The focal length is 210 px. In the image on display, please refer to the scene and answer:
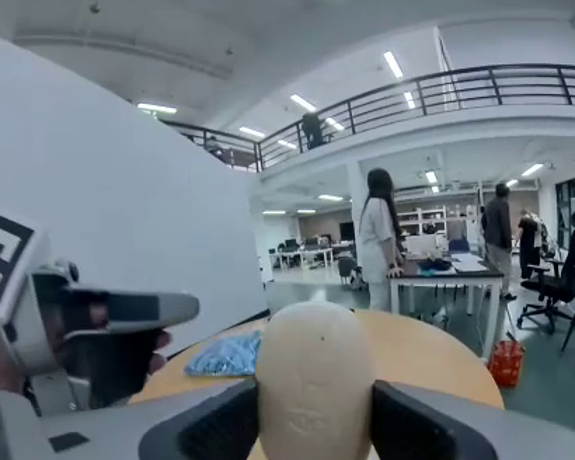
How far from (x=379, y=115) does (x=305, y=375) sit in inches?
171.83

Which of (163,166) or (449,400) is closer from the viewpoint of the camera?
(449,400)

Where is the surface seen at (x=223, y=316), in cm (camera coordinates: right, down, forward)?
(-70.6, 89.4, 213.5)

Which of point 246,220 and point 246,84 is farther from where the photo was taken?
point 246,84

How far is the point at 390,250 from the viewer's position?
138.1cm

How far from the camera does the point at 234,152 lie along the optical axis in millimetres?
4535

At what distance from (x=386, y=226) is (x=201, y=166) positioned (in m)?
1.967

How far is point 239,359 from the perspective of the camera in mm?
529

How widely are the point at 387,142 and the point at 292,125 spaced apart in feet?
6.742

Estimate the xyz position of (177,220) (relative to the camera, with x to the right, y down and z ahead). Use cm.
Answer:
(-102.2, -10.9, 194.2)

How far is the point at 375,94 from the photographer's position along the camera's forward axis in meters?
3.495

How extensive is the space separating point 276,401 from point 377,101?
4.434 meters

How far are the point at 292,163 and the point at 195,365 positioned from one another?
4018 mm

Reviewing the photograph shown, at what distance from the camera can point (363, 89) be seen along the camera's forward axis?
4474 millimetres

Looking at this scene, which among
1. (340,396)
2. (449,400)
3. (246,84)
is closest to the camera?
(449,400)

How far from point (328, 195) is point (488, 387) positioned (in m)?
5.156

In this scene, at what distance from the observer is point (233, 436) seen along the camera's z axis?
0.058 meters

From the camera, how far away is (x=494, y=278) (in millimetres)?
893

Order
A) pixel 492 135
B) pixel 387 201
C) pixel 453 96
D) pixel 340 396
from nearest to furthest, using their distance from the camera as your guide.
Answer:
pixel 340 396 → pixel 387 201 → pixel 492 135 → pixel 453 96

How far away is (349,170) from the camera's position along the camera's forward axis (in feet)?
11.581

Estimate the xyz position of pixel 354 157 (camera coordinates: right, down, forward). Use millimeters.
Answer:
(1082, -1248, 3470)

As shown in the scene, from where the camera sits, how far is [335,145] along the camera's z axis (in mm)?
3605

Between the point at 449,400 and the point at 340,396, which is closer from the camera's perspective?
the point at 449,400
